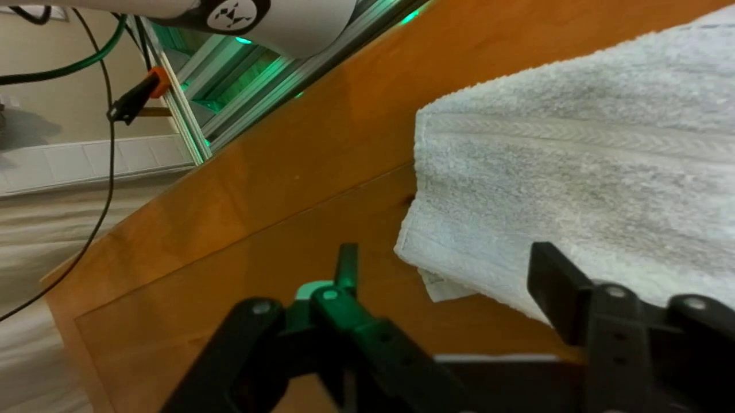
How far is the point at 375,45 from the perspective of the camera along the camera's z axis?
0.283m

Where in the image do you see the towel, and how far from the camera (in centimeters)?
[563,166], 20.4 centimeters

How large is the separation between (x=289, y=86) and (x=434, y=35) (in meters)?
0.226

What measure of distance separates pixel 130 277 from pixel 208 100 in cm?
25.1

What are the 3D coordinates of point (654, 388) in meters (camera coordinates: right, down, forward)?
(0.052, 0.033, 0.077)

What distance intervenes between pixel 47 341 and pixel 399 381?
4.056ft

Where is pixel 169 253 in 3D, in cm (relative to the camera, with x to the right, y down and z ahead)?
(-22.9, 5.1, 48.0)

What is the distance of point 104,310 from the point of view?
23.99 inches

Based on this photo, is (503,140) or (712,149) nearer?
(712,149)

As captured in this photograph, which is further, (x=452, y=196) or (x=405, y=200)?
(x=405, y=200)

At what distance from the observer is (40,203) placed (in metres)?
1.207

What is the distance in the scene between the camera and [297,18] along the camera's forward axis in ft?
1.157

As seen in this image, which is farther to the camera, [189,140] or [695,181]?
[189,140]

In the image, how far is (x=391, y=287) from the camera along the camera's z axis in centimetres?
32.7

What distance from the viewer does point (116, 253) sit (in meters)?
0.549

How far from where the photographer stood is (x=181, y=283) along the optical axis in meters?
0.481

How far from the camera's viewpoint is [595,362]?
8.5 centimetres

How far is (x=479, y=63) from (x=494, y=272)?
0.123 metres
